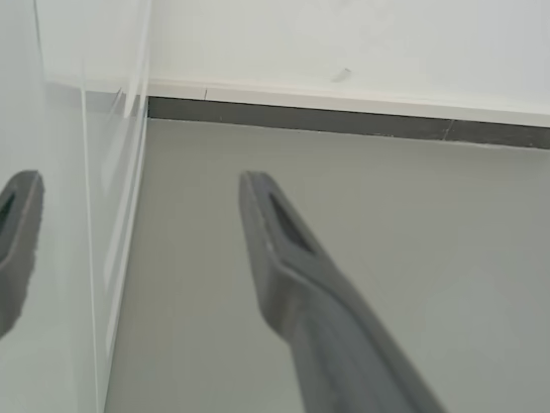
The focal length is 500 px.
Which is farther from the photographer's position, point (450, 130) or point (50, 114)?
point (450, 130)

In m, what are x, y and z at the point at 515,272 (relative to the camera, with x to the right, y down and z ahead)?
(0.286, 0.078, 0.722)

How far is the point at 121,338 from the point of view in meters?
0.533

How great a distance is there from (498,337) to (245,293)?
273 millimetres

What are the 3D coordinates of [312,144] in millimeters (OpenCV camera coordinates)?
(58, -102, 858)

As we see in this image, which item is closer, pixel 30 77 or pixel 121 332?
pixel 30 77

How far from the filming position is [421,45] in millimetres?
799

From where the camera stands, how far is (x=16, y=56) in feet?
0.443

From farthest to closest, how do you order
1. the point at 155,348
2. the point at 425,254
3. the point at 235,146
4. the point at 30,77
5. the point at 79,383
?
1. the point at 235,146
2. the point at 425,254
3. the point at 155,348
4. the point at 79,383
5. the point at 30,77

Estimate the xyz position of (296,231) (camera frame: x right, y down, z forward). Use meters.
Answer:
(0.003, 0.005, 0.098)

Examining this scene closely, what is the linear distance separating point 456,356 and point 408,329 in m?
0.051

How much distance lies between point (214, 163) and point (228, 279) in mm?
227

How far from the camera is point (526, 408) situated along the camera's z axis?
0.578 meters

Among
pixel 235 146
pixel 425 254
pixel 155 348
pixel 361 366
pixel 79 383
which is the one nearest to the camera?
pixel 361 366

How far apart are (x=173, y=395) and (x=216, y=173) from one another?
1.166 feet

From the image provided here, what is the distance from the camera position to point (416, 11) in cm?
76.2

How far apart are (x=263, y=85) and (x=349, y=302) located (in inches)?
29.99

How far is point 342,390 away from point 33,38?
0.124 m

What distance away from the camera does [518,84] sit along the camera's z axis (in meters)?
0.859

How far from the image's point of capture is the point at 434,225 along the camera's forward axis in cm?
76.3

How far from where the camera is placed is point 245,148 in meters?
0.827

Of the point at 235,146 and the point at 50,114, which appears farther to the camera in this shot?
the point at 235,146

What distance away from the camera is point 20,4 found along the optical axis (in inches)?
4.94
